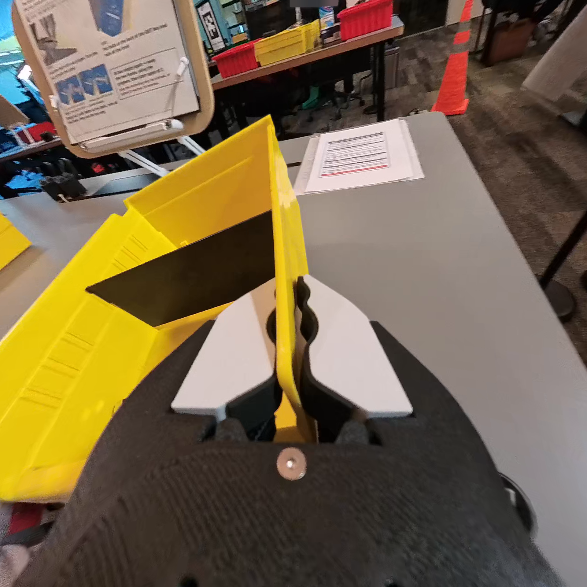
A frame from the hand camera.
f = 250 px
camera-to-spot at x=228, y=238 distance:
20.0 cm
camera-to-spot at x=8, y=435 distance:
15.7 cm
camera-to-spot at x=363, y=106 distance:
303.0 cm
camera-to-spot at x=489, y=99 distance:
228.5 cm
